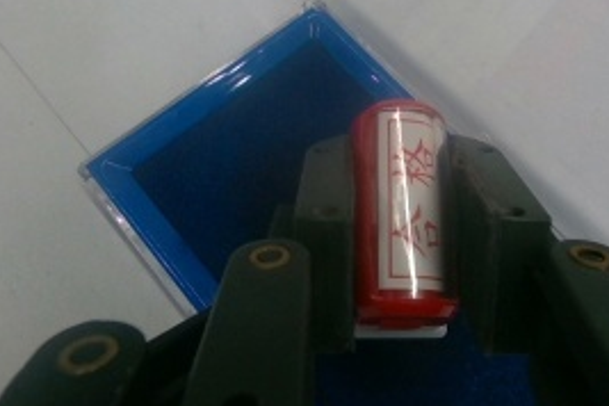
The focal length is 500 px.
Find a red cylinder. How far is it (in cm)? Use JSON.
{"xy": [404, 302], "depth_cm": 8.4}
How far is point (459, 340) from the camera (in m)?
0.124
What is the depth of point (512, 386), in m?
0.121
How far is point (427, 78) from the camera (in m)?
0.168
